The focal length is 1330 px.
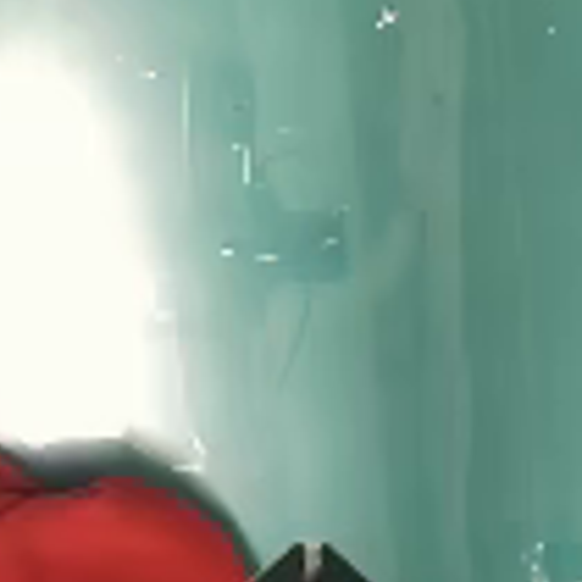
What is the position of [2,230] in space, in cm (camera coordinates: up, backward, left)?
(1.6, -36.3, 7.8)

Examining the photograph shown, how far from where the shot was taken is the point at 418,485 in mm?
374

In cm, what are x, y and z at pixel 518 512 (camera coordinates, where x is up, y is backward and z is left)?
(-6.3, -37.6, -6.5)

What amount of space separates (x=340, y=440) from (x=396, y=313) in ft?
0.129

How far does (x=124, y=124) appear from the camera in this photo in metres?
0.359

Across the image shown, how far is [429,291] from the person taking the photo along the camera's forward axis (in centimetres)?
36.7

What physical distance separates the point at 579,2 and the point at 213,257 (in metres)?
0.119

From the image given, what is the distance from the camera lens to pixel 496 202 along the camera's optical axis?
0.364 m

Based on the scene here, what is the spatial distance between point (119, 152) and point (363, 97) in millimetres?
67

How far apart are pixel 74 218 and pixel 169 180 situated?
2.8 cm

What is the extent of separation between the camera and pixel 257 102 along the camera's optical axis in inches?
14.15

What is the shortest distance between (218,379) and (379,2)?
0.111m

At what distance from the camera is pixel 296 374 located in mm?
369

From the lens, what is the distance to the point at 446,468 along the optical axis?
0.374 m

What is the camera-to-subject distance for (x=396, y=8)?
1.171 ft

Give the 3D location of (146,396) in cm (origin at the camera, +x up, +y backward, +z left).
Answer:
(-2.9, -37.0, 4.0)

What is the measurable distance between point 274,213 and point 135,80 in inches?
2.00

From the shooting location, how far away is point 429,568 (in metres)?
0.378
